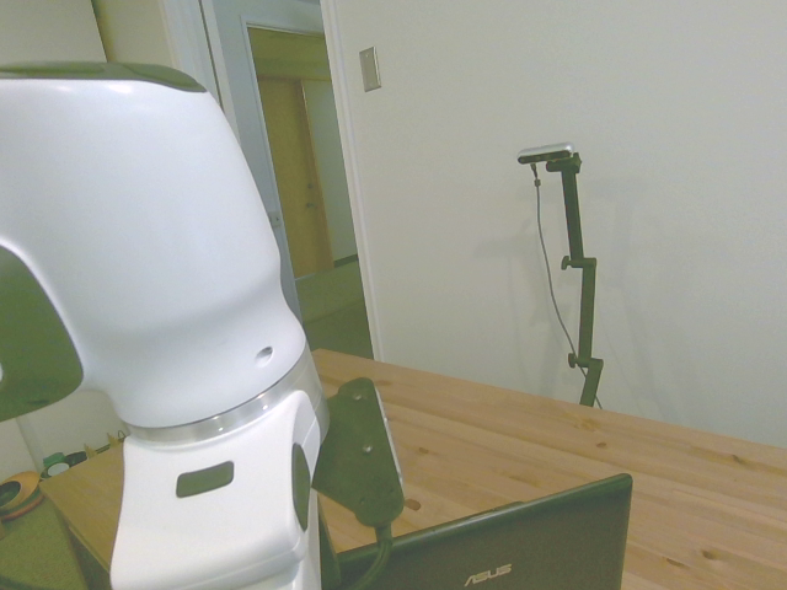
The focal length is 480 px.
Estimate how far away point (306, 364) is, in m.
0.23
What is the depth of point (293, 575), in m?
0.18
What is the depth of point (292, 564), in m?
0.18
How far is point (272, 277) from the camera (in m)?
0.20
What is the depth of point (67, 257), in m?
0.16
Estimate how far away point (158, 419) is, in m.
0.19
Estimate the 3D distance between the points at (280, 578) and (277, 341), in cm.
8.9
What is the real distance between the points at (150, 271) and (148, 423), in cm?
6.6
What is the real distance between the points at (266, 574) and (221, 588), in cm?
1.6
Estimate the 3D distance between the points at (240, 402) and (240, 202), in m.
0.08
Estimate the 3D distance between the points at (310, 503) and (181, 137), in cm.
20.8
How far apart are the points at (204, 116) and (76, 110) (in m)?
0.04
